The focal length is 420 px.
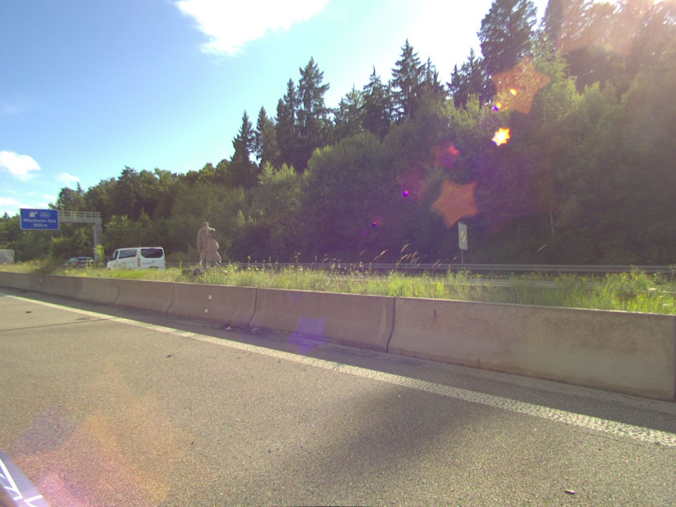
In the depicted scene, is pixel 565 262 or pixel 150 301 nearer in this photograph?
pixel 150 301

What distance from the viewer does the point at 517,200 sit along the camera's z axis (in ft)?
85.0

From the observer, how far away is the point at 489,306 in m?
5.69

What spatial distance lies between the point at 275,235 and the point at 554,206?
24222mm

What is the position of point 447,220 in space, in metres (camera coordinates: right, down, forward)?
(8.68, -2.57, 33.53)

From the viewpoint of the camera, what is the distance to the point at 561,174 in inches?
904

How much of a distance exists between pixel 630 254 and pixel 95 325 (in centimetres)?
2496

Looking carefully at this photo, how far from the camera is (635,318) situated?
182 inches

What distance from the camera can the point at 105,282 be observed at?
14254 mm

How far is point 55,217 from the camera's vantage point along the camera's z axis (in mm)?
63525

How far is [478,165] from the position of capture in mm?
26300

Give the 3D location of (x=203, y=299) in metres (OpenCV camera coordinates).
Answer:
(-3.29, 1.08, 10.23)

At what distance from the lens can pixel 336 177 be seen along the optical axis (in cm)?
3432

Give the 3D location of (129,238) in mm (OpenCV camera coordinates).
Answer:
(-33750, -2342, 67751)

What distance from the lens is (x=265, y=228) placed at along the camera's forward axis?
4091cm

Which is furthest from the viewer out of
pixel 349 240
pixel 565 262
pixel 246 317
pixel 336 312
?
pixel 349 240

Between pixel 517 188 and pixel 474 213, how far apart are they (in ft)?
13.8

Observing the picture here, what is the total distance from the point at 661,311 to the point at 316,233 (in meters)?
31.1

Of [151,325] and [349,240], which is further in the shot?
[349,240]

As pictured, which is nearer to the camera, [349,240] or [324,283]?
[324,283]

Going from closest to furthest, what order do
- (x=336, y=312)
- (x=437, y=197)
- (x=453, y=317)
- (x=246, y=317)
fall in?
(x=453, y=317) → (x=336, y=312) → (x=246, y=317) → (x=437, y=197)

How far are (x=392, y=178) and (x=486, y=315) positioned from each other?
84.3 ft

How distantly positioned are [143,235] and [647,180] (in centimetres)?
5927
